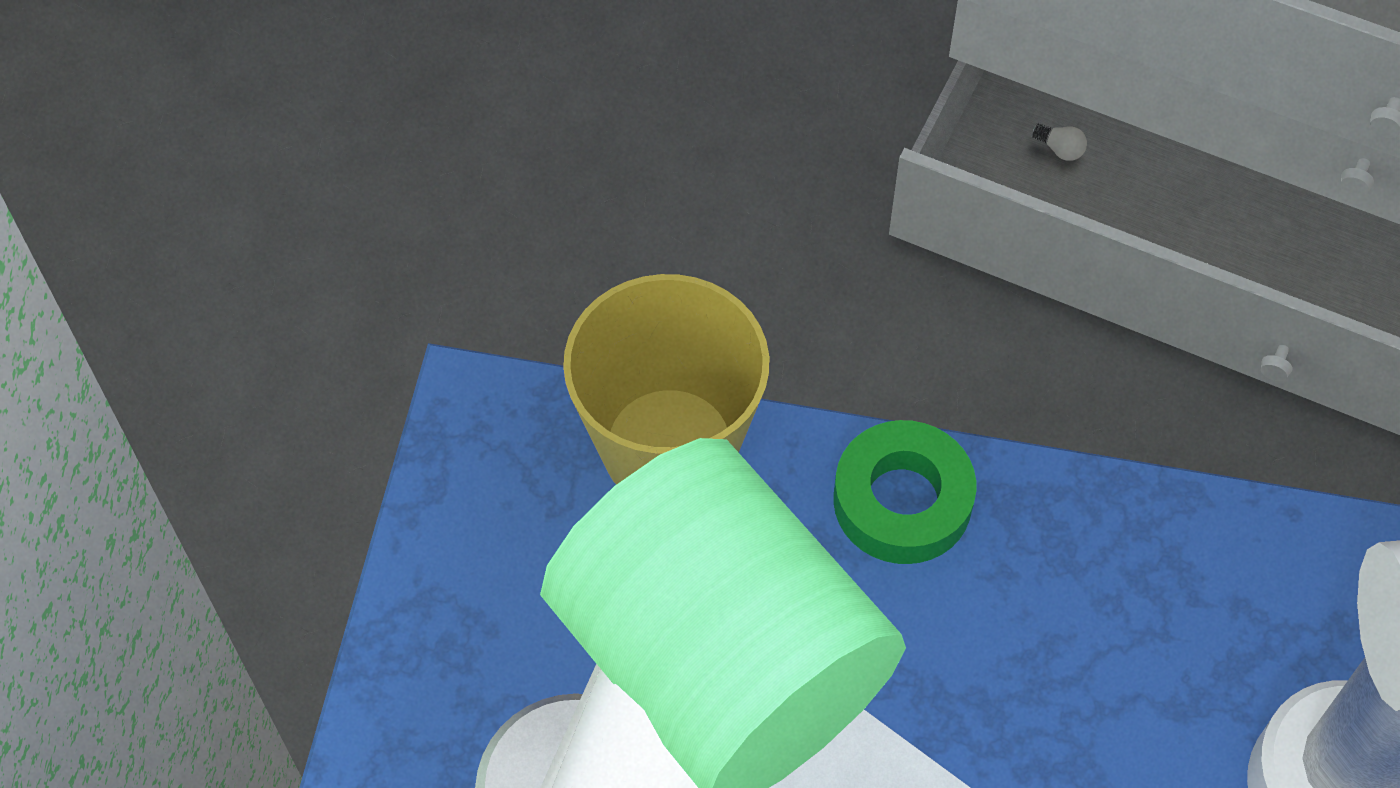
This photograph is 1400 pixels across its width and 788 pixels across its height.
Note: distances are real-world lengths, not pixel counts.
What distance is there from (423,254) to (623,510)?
1.573 m

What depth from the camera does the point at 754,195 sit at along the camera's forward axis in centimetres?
208.8

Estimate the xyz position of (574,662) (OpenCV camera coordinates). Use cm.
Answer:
(-5.5, 11.8, 94.6)

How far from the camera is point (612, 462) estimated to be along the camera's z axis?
94.4 centimetres

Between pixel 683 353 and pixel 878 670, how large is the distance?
1.539 ft

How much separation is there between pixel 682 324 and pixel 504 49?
1.261 metres

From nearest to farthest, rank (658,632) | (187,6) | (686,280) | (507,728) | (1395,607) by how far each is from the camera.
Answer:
(658,632)
(1395,607)
(507,728)
(686,280)
(187,6)

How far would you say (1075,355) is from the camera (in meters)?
2.002

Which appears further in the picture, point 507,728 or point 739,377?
point 739,377

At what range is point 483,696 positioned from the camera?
938 millimetres

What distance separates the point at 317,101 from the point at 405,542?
1248 mm

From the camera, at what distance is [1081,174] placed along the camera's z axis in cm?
208.5

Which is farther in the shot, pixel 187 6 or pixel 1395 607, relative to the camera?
pixel 187 6

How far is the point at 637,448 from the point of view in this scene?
90.5cm

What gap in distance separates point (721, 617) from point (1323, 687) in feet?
1.589

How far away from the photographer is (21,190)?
82.42 inches

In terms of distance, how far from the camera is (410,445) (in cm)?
99.7

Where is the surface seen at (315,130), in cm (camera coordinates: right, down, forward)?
(-38.0, -26.0, 212.6)

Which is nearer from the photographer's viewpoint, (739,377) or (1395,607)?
(1395,607)

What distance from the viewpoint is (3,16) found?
219.5 cm

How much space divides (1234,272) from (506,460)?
1.205 m

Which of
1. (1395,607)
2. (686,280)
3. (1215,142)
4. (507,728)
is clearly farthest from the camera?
(1215,142)

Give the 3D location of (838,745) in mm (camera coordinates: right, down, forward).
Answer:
(60, 151, 926)
